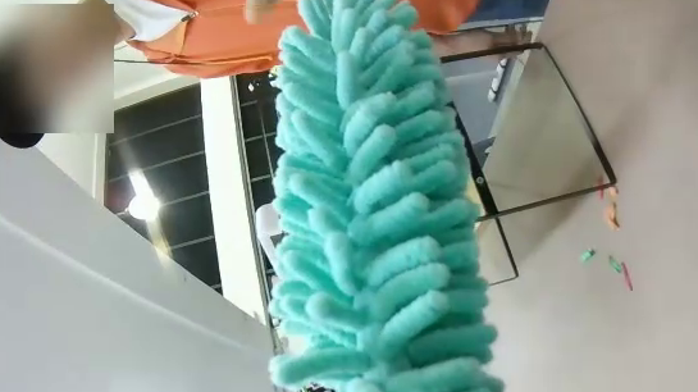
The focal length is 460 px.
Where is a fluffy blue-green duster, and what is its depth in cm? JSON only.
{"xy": [382, 290], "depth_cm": 10.7}
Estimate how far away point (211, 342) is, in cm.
396.1
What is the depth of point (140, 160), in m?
5.733
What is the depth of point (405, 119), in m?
0.121
